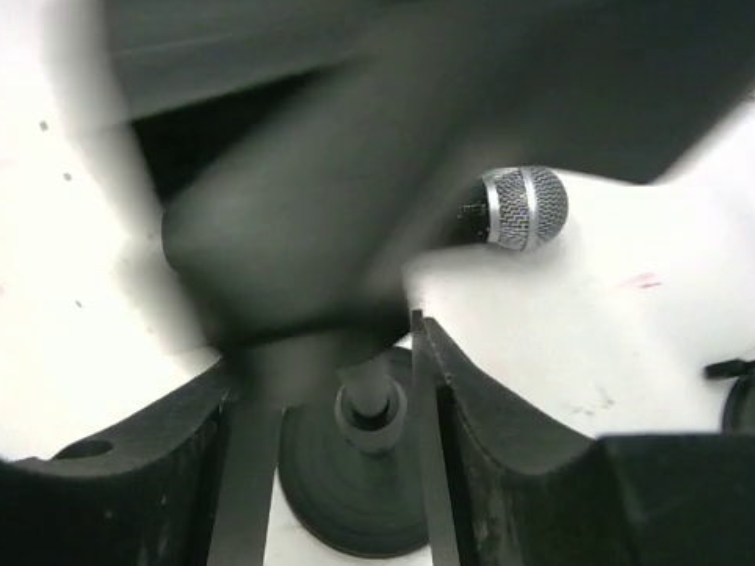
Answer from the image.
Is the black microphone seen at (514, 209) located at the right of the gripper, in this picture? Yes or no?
yes

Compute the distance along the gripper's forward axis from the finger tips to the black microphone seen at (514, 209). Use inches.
around 6.1 in

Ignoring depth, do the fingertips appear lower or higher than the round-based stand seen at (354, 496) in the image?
higher

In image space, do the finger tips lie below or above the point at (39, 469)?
above

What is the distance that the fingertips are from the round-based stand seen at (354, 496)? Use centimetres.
around 19.3 cm

